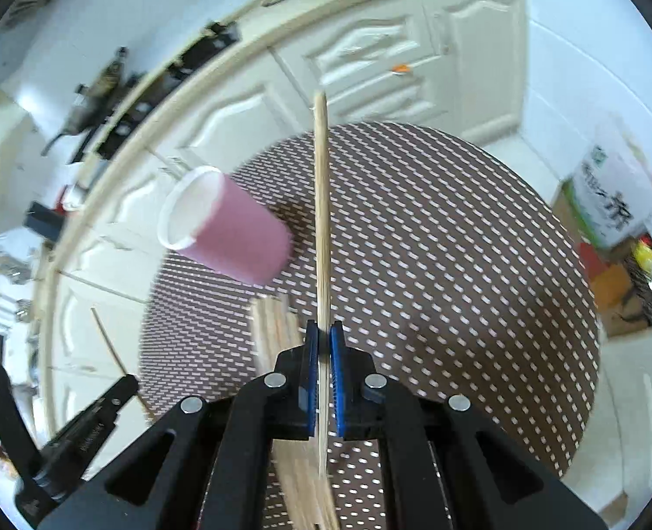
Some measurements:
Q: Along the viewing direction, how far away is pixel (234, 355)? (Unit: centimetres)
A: 19.2 cm
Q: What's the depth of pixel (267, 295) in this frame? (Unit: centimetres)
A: 19.6 cm
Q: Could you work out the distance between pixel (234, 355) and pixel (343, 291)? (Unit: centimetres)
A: 10.0 cm
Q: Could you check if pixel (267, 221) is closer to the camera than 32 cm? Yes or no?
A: yes
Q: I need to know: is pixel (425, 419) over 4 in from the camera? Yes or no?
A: no
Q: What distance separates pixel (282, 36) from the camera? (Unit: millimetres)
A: 396 mm
